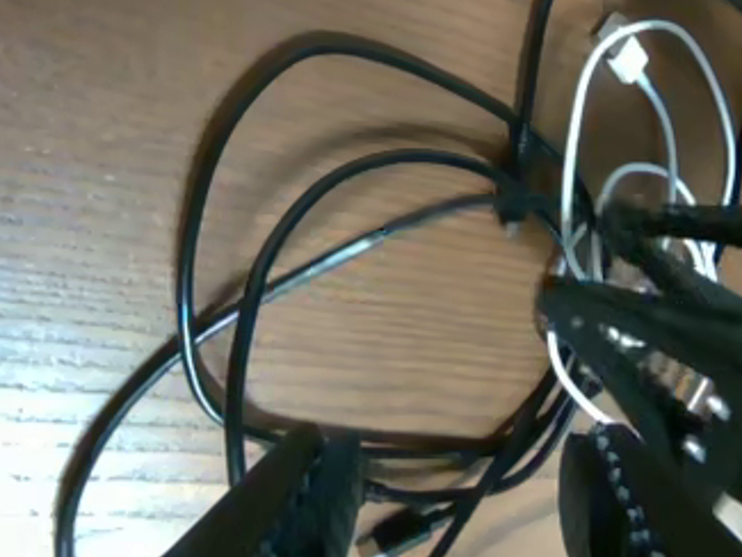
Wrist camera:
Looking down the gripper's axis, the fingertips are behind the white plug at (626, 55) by 21 cm.
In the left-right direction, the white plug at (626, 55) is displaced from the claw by 6 cm to the right.
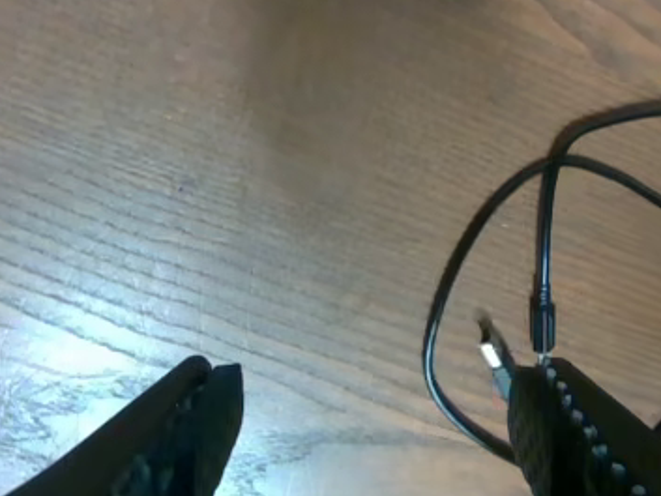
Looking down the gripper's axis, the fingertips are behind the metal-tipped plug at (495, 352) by 14 cm.
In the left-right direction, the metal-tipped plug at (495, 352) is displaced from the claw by 5 cm to the right.
